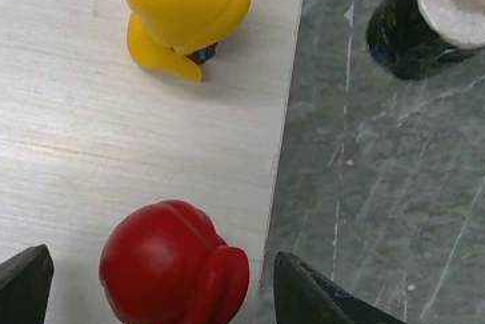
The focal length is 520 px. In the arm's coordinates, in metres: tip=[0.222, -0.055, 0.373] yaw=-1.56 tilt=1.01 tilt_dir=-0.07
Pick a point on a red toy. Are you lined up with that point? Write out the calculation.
Red toy: pixel (176, 283)
Going straight down, the gripper lands at: (161, 258)
Gap right in the picture ≈ 0.001 m
Gap up in the picture ≈ -0.006 m
Picture right, in the arm's axes = (cos(yaw), sin(yaw)) = (cos(-1.56), sin(-1.56)) = (0.011, -1.000)
Picture up, in the arm's axes = (-sin(yaw), cos(yaw)) = (1.000, 0.011)
Move = gap right · picture right + gap up · picture up = 0.001 · (0.011, -1.000) + (-0.006) · (1.000, 0.011) = (-0.006, -0.001) m
New position = tip + move = (0.222, -0.055) + (-0.006, -0.001) = (0.216, -0.056) m
Length of the move = √((-0.006)² + (-0.001)²) = 0.006 m
Lined up (within 0.02 m)? 0.006 < 0.02, so yes
